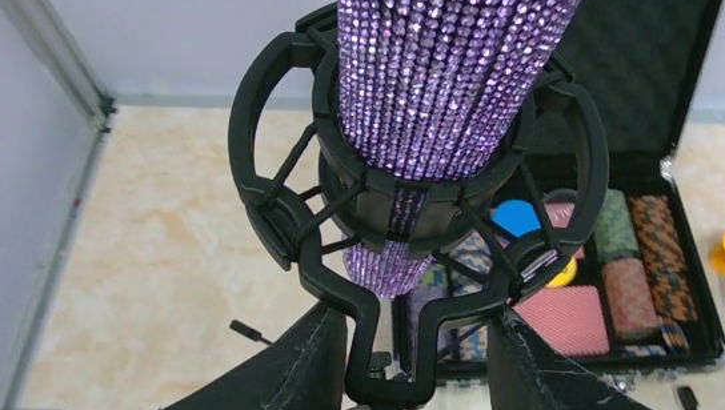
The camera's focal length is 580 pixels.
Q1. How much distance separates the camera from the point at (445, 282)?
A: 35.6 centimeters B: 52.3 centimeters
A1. B

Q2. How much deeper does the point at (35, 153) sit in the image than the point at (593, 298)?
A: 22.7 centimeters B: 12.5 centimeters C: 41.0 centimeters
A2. B

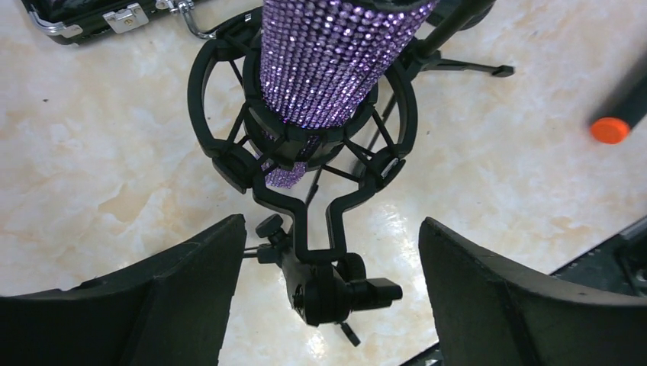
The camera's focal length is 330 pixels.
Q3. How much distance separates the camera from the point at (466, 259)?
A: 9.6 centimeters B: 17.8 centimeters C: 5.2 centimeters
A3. A

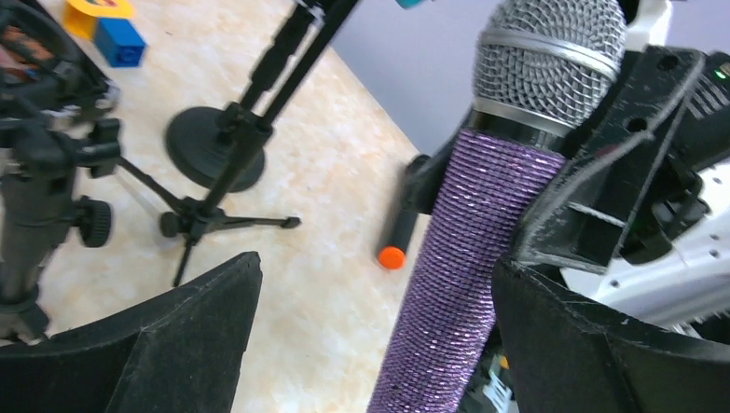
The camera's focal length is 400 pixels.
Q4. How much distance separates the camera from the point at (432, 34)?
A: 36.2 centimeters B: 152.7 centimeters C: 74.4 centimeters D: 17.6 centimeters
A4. C

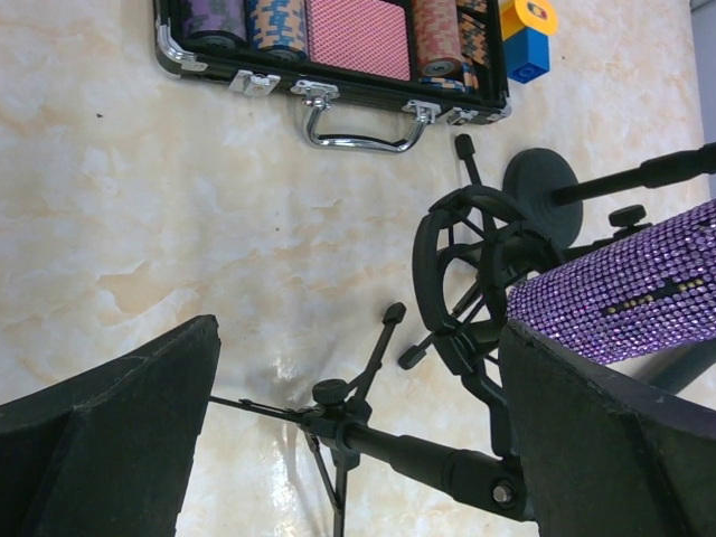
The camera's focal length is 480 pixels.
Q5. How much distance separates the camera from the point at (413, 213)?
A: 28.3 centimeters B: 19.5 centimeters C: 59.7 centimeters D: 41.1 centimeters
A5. D

